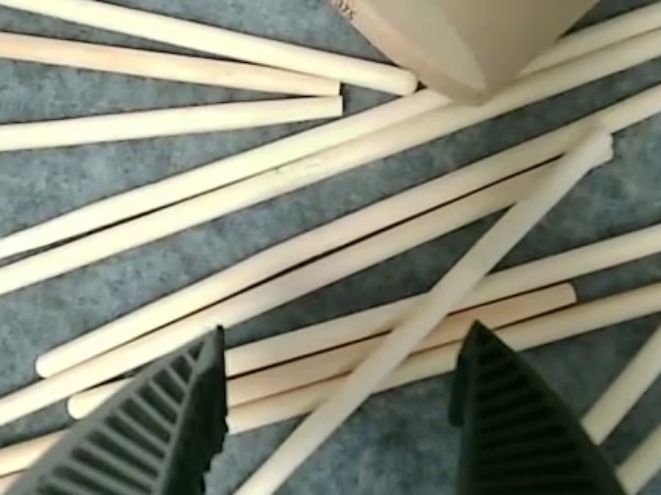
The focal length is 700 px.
- Distance from the surface at x=630, y=384 to the surface at x=3, y=312? In cm, please. Digits only.
= 12.5
- Depth reading at the surface at x=641, y=187? In cm, please. Digits only.
= 14.1
- What depth does the camera see the surface at x=630, y=384 at? In cm, please. Digits only.
= 13.1
- Can you tell how far the surface at x=153, y=256 is from the camera? In cm, please. Digits only.
= 14.4
